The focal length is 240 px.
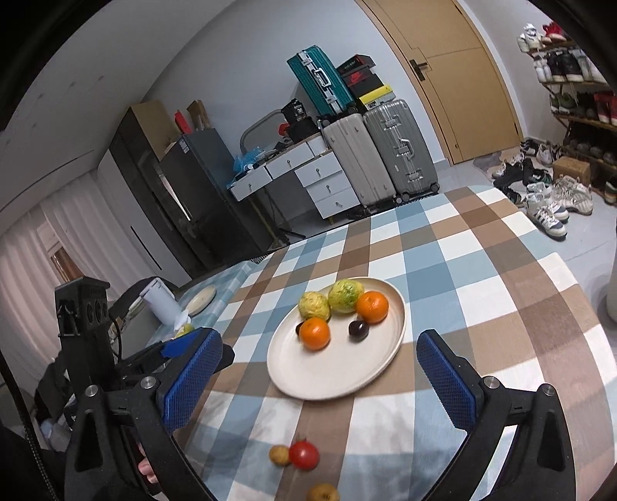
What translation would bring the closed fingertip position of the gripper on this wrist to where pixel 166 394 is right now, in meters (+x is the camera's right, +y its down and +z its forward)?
(-0.053, 0.007, -0.071)

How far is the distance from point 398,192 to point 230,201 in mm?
1491

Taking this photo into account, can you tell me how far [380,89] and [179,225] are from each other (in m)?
2.518

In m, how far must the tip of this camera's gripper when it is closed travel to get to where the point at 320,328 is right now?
0.174

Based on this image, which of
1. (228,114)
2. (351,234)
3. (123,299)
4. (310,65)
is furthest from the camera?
(228,114)

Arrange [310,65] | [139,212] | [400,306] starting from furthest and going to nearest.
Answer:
1. [139,212]
2. [310,65]
3. [400,306]

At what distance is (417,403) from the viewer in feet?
0.609

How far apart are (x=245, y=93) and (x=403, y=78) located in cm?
152.6

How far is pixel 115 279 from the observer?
96.60 inches

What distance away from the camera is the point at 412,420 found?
174 mm

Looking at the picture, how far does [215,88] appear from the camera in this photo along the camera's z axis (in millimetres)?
1804

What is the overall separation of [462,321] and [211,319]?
837mm

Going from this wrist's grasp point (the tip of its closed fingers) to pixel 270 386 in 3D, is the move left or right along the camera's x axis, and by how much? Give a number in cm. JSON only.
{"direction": "left", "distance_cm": 7.1}

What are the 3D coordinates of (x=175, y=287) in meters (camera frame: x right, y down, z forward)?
(-1.335, 0.190, 1.894)

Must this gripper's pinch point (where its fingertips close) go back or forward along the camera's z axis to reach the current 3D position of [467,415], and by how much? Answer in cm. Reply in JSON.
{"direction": "back", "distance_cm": 7.3}

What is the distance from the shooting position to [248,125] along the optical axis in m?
2.032

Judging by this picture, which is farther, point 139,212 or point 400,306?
point 139,212

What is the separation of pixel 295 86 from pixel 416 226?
2084 millimetres

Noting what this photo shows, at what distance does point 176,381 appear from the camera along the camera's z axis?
0.066 meters

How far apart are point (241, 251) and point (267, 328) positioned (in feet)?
6.771

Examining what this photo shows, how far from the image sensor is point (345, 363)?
0.269 metres

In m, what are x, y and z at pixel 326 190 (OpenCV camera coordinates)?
(0.052, -0.606, 1.830)

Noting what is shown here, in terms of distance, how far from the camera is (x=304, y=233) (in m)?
2.214

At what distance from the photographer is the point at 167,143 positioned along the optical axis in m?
1.995

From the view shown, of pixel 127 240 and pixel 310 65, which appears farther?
pixel 127 240

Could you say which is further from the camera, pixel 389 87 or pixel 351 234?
pixel 389 87

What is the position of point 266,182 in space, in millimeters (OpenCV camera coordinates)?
(-442, -695, 1843)
